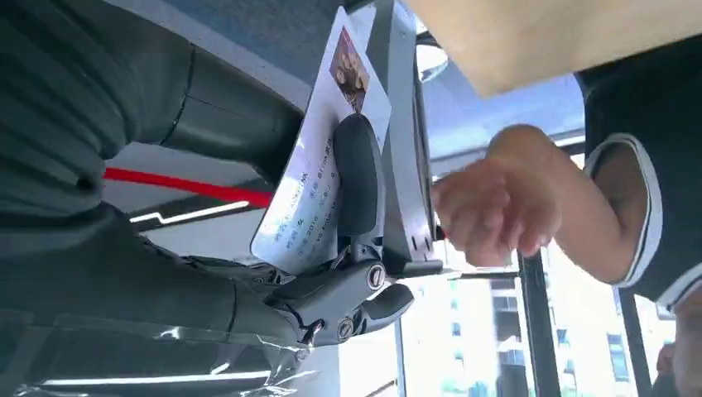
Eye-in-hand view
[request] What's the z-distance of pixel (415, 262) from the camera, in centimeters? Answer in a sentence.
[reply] Pixel (415, 262) has a depth from the camera of 115.7cm.
